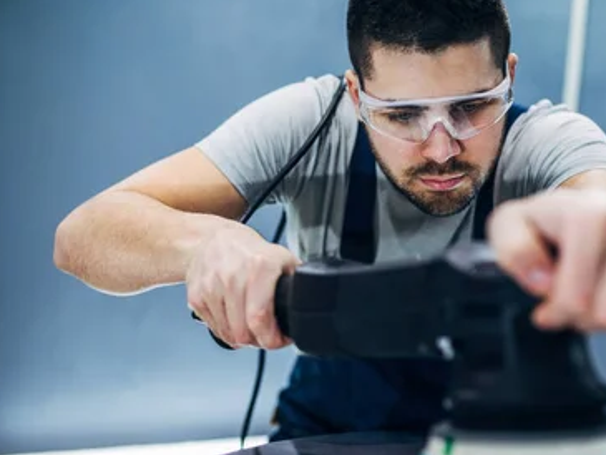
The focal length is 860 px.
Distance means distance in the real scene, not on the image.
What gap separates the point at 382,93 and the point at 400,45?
0.26 ft

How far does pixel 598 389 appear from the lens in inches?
22.1

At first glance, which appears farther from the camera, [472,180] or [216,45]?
[216,45]

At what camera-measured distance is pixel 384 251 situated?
1507 mm

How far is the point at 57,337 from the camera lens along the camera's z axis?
2535 millimetres

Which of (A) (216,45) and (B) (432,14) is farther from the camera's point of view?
(A) (216,45)

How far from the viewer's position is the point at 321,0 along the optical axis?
8.04 ft

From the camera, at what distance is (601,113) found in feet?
8.16

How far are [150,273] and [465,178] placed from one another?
52cm

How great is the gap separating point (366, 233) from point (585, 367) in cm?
94

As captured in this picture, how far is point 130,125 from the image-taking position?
8.30 feet

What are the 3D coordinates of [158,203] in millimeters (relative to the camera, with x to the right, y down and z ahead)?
(-226, -38, 1374)

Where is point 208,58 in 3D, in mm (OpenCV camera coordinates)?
(-269, -483, 2502)

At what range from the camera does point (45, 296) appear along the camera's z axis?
8.40ft

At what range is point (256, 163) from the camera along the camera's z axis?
155 cm

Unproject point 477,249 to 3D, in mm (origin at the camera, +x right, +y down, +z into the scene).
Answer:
(116, 15, 565)

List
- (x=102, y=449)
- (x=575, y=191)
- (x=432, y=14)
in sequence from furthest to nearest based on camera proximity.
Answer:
1. (x=102, y=449)
2. (x=432, y=14)
3. (x=575, y=191)

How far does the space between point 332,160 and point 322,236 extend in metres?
0.14

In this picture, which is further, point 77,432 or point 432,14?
point 77,432

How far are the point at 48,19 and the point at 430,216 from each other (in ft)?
5.13

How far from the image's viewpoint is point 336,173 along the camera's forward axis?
1.54 metres

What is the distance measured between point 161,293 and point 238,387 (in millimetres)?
347

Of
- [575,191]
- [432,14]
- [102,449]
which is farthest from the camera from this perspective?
[102,449]
